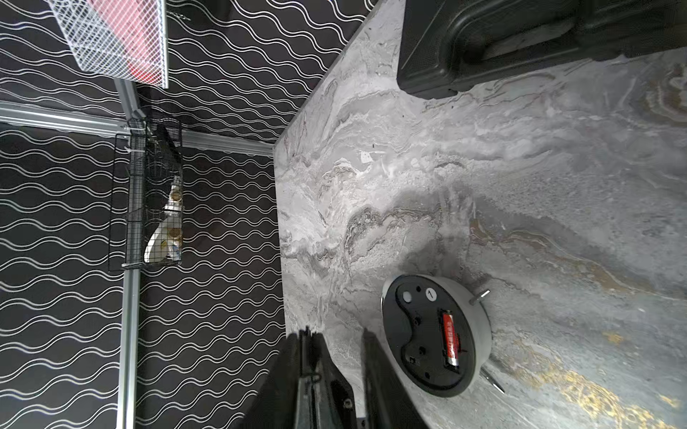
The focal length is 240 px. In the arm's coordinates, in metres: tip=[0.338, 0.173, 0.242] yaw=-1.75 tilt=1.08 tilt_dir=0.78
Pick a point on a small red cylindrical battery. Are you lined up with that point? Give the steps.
Small red cylindrical battery: pixel (449, 331)
Spot straight below the gripper: (547, 280)
Gap right in the image ≈ -0.067 m
Gap up in the image ≈ -0.055 m
Image right, in the arm's axes = (cos(yaw), sin(yaw)) = (cos(-1.75), sin(-1.75)) = (-0.178, -0.984)
Image up, in the arm's axes = (-sin(yaw), cos(yaw)) = (0.984, -0.178)
Move = gap right · image right + gap up · image up = -0.067 · (-0.178, -0.984) + (-0.055) · (0.984, -0.178) = (-0.042, 0.076) m
Target = tip + move = (0.338, 0.173) + (-0.042, 0.076) = (0.296, 0.249) m
Distance to move = √((-0.042)² + 0.076²) = 0.087 m
Lined up (within 0.02 m)? 0.087 ≥ 0.02, so no
